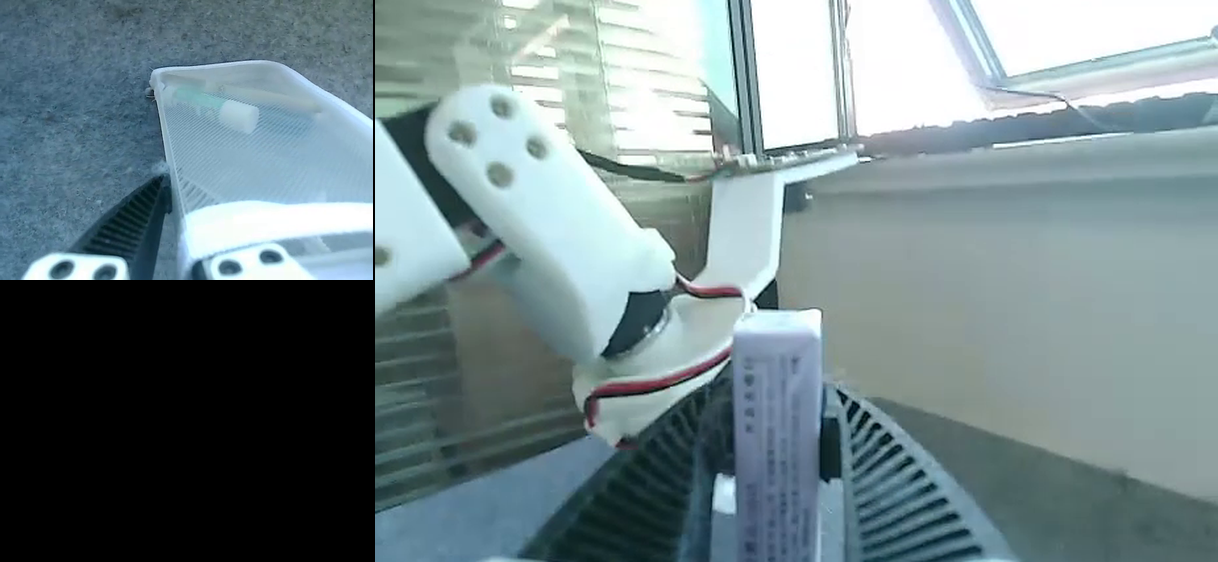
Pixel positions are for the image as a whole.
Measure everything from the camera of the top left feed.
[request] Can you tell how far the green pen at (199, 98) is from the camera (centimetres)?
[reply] 24.4 cm
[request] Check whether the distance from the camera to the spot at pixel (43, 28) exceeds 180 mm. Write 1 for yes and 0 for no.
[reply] 1
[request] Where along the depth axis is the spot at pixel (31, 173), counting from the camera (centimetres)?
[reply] 25.4 cm
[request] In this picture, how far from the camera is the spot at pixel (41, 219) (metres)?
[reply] 0.248 m
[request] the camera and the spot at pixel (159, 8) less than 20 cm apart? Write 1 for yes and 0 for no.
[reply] 0
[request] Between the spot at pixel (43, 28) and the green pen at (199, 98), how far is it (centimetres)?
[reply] 17.8 cm
